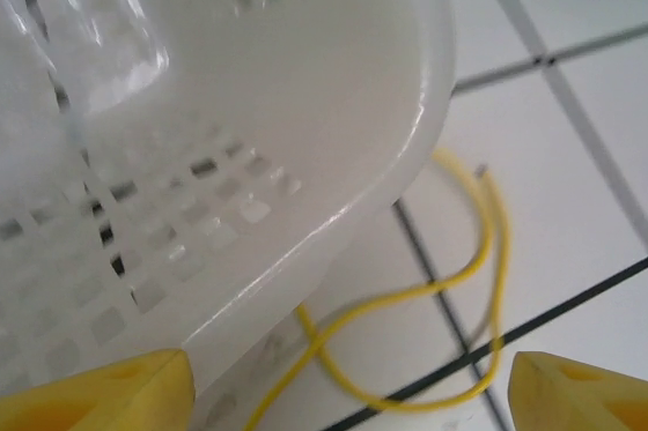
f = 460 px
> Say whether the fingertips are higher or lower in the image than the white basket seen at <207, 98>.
Lower
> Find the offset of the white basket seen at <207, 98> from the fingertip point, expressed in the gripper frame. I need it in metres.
Left by 0.051 m, up by 0.034 m, forward by 0.095 m
